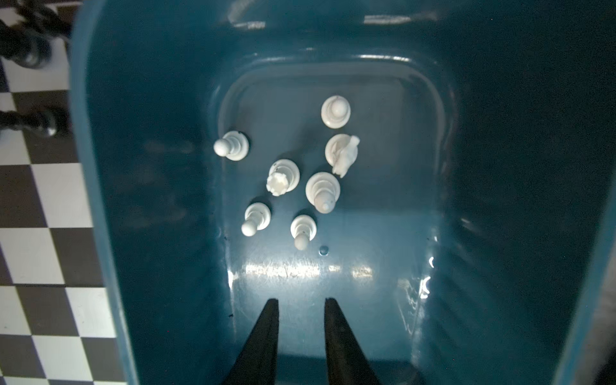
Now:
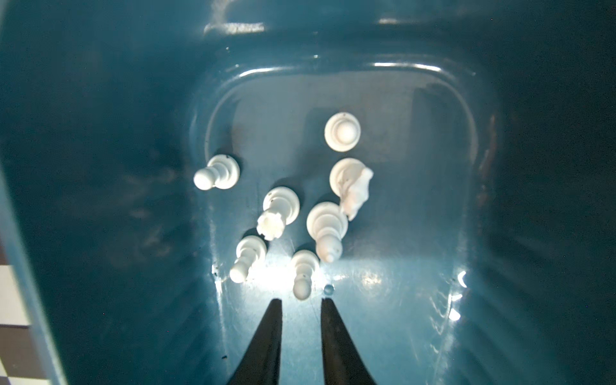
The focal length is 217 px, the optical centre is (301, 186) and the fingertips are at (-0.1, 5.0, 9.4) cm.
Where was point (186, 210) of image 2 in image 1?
[202, 179]
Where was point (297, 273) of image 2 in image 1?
[297, 231]
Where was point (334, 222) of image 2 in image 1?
[328, 185]
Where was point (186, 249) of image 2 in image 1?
[201, 214]
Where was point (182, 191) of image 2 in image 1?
[200, 162]
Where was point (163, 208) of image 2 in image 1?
[183, 176]
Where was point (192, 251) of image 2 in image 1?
[206, 216]
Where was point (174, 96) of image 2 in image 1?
[198, 78]
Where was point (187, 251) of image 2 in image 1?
[202, 215]
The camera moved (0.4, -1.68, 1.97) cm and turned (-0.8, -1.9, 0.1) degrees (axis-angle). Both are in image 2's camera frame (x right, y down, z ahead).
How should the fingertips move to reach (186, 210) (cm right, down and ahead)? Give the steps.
In image 1: (202, 179)
Lens distortion: small
Corrected for the turn = (202, 179) rotated by (0.8, 1.9, -0.1) degrees = (211, 176)
Disparity in y = 176 − 210 = -34 px
Pixels from centre = 176 − 186 = -10 px
Depth = (focal length × move down − pixels from centre × move ahead) / disparity = (217 × (-1.68) − (-10) × 1.97) / (-34) = (-364.56 − (-19.7)) / (-34) = -344.86 / (-34) = 10.1 cm
Right of the camera = (x − centre x) × depth / focal length = (186 − 301) × 10.1 / 217 = -5.4 cm
Down from the camera = (y − centre y) × depth / focal length = (210 − 186) × 10.1 / 217 = 1.1 cm
From the fingertips = (right, down, depth) − fingertips = (-5.4, 1.1, 10.1) − (-0.1, 5.0, 9.4) = (-5.3, -3.9, 0.7) cm
Between the fingers? no
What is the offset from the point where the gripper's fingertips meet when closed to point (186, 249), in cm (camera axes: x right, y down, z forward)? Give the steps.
In image 1: (201, 214)
Lens distortion: small
Corrected for the turn = (201, 214) rotated by (0.8, 1.9, -0.1) degrees = (210, 211)
Disparity in y = 211 − 249 = -38 px
Pixels from centre = 211 − 186 = 25 px
Depth = (focal length × move down − pixels from centre × move ahead) / disparity = (217 × (-1.68) − 25 × 1.97) / (-38) = (-364.56 − 49.25) / (-38) = -413.81 / (-38) = 10.9 cm
Right of the camera ≈ -5.8 cm
Down from the camera ≈ 2.9 cm
From the fingertips = (right, down, depth) − fingertips = (-5.8, 2.9, 10.9) − (-0.1, 5.0, 9.4) = (-5.7, -2.1, 1.5) cm
Between the fingers? no
